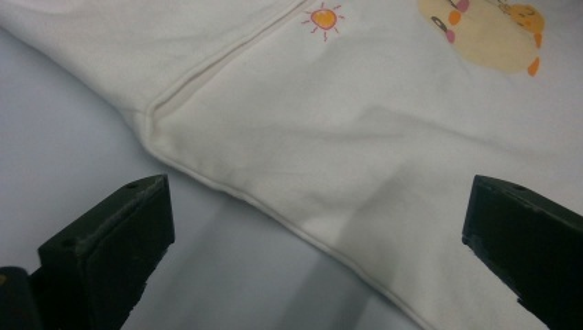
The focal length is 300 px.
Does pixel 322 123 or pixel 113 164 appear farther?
pixel 322 123

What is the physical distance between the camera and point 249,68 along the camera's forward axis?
0.493 ft

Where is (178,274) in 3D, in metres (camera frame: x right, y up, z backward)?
(-0.042, -0.040, -0.109)

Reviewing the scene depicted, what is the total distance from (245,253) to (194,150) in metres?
0.05

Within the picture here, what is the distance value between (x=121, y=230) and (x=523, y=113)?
209 millimetres

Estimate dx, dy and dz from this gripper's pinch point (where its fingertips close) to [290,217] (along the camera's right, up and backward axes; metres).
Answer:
(-0.010, -0.014, -0.010)

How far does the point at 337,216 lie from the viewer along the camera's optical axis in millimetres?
127

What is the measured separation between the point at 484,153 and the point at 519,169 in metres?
0.02

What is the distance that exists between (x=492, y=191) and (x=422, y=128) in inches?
3.26

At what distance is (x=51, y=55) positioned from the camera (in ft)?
0.42

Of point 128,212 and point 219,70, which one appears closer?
point 128,212

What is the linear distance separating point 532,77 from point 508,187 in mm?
161

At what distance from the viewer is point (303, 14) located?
17.2cm

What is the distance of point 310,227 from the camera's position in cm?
12.3

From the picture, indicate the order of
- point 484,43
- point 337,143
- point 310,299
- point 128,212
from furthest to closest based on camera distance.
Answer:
point 484,43 > point 337,143 > point 310,299 > point 128,212

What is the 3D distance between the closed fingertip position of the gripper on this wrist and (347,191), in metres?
0.03

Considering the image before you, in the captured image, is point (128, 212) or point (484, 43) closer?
point (128, 212)

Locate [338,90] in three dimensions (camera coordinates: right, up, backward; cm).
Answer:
(2.4, 3.9, -15.4)

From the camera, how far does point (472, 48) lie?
0.618 feet

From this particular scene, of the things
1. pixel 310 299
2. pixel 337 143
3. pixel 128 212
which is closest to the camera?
pixel 128 212

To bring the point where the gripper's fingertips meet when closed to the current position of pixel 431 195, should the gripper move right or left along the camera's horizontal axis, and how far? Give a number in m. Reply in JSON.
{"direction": "right", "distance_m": 0.055}

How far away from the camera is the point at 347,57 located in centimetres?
16.5

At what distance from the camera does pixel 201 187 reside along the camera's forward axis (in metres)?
0.12

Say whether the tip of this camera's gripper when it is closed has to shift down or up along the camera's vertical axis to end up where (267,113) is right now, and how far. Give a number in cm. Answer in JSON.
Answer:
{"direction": "up", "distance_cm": 3.2}

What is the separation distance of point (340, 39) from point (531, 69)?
12.9 centimetres

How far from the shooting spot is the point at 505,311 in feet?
0.40

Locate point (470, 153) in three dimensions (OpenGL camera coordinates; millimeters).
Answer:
(92, 6, -153)
